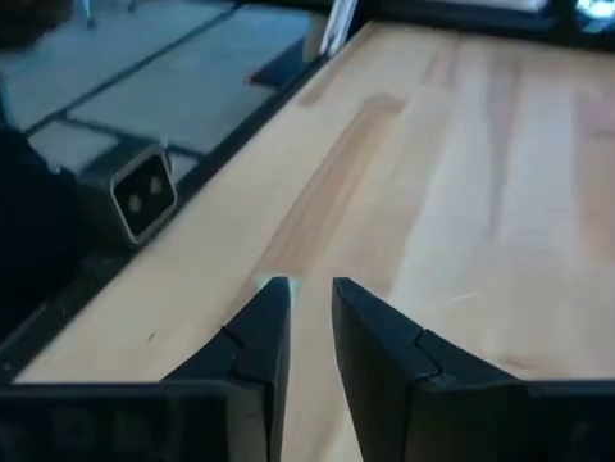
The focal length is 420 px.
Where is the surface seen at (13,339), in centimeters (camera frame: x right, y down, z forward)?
(-14.4, 5.3, 19.4)

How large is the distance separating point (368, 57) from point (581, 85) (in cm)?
20.5

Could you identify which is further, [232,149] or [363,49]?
[363,49]

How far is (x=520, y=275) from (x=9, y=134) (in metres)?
0.703

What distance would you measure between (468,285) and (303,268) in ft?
0.291

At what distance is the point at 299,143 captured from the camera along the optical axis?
32.9 centimetres

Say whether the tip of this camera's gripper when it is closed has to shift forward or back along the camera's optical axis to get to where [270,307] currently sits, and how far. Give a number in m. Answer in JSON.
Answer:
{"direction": "back", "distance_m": 0.024}

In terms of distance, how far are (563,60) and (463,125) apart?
0.633ft

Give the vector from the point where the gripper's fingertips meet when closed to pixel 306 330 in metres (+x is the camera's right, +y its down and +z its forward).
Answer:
(-0.004, 0.030, 0.095)

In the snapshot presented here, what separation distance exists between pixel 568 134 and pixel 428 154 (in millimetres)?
121

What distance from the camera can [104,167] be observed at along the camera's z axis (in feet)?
0.680

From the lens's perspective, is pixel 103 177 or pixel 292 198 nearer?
pixel 103 177

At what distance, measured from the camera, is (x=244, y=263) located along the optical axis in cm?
23.6

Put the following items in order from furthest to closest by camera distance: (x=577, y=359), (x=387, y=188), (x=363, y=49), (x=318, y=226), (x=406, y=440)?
1. (x=363, y=49)
2. (x=387, y=188)
3. (x=318, y=226)
4. (x=577, y=359)
5. (x=406, y=440)

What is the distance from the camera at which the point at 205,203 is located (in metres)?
0.273

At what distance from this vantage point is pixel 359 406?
3.38 inches

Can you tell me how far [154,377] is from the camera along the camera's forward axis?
18.4 cm

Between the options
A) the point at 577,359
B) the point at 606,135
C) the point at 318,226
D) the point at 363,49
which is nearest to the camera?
the point at 577,359

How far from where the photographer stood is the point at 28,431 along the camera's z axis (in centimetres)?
3.5

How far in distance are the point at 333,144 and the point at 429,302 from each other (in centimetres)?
15.6

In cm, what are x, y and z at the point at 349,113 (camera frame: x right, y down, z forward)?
(3.5, -10.2, 36.6)

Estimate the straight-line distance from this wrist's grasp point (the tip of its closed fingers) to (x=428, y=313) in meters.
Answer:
0.122

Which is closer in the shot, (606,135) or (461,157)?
(461,157)

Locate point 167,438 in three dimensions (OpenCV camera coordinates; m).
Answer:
(-0.013, 0.018, 0.036)

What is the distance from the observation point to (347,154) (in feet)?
1.044

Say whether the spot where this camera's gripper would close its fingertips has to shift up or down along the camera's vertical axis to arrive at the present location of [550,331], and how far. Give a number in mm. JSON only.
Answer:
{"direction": "down", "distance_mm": 31}

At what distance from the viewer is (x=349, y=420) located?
0.571 ft
